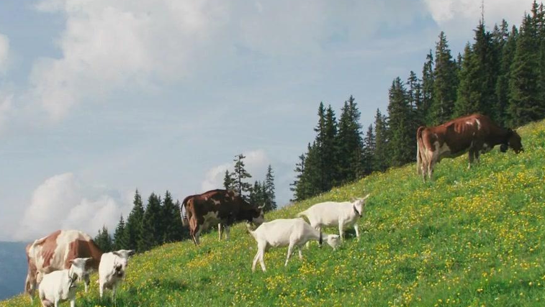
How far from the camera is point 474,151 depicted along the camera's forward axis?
2533 cm

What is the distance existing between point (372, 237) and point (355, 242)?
564mm

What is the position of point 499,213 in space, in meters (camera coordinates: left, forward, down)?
(-7.34, 16.97, 1.95)

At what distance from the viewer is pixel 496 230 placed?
51.4ft

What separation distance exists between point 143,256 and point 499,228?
17.7 m

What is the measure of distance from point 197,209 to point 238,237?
10.6 ft

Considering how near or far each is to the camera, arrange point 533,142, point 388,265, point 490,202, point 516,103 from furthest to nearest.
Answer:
point 516,103 > point 533,142 > point 490,202 > point 388,265

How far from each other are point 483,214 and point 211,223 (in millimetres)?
14414

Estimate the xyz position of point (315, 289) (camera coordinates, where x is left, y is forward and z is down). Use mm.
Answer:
(-1134, 13831, 3651)

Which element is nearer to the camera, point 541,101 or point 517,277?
point 517,277

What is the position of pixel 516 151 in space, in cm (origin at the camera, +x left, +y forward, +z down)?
(-1184, 2562, -6)

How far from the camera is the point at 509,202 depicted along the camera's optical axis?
17.6m

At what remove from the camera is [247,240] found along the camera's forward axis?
22.2 meters

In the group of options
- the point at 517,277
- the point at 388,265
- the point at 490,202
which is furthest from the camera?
the point at 490,202

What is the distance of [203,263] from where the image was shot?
18.7m

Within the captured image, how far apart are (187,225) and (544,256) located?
1858 centimetres

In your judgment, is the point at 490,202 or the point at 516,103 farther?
the point at 516,103

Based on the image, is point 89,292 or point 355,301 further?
point 89,292

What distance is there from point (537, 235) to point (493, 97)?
7087 centimetres

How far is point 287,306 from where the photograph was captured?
1277 centimetres

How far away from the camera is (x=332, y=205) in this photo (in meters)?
19.3

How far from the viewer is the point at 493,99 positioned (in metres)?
79.9

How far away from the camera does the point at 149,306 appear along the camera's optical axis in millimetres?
13926
